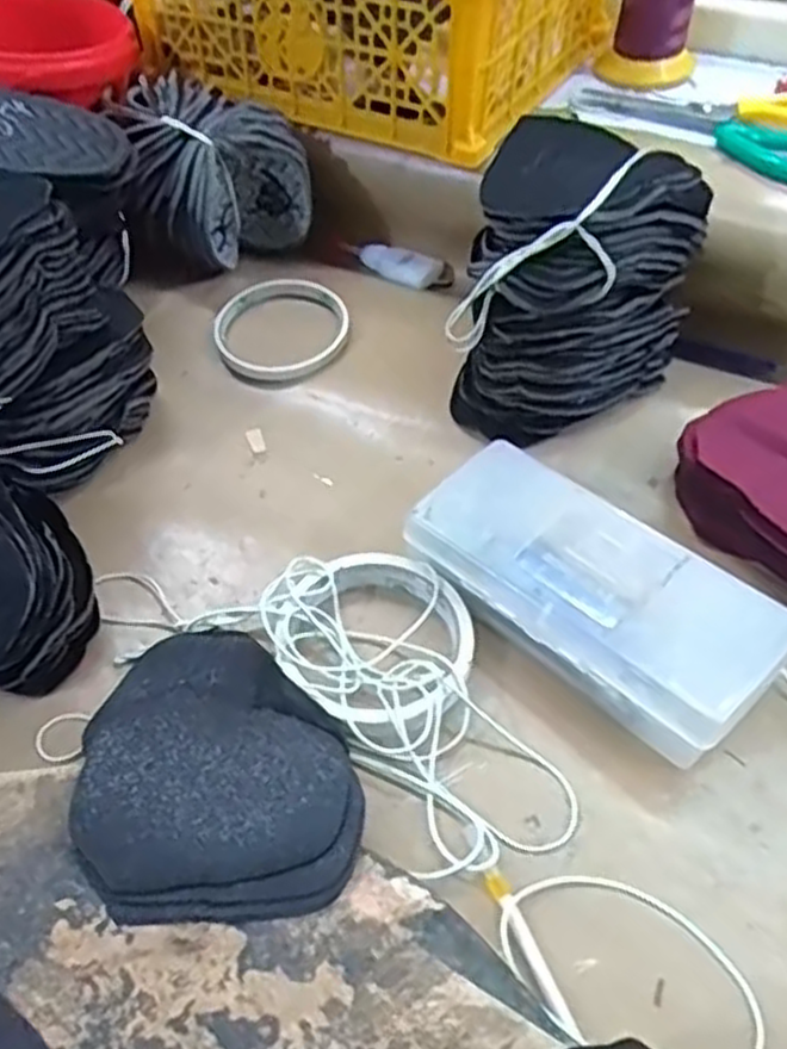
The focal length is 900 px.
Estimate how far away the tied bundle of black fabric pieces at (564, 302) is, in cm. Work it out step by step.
Edges: (600, 126), (520, 447)
Actual size ≈ 17.8 cm
Size in pixels = √((600 − 520)² + (447 − 126)²) = 331 px
Depth = focal length × actual size / size in pixels = 900 × 17.8 / 331 = 48.4 cm
